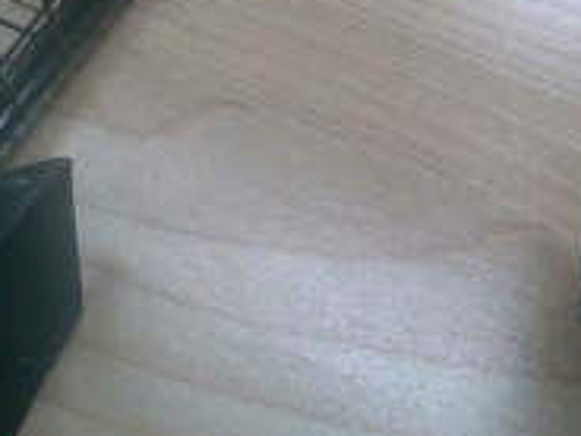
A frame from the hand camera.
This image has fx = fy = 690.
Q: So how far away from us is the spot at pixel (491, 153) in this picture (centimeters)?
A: Approx. 11.5 cm.
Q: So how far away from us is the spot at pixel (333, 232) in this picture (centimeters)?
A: Approx. 10.9 cm.
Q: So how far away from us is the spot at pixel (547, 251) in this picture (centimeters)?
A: Approx. 10.8 cm.
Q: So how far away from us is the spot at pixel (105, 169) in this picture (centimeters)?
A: Approx. 11.3 cm.
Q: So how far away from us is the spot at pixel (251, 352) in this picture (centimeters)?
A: Approx. 10.1 cm.
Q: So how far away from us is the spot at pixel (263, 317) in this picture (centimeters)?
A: Approx. 10.3 cm.
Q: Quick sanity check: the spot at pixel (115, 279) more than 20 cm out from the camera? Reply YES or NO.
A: NO.
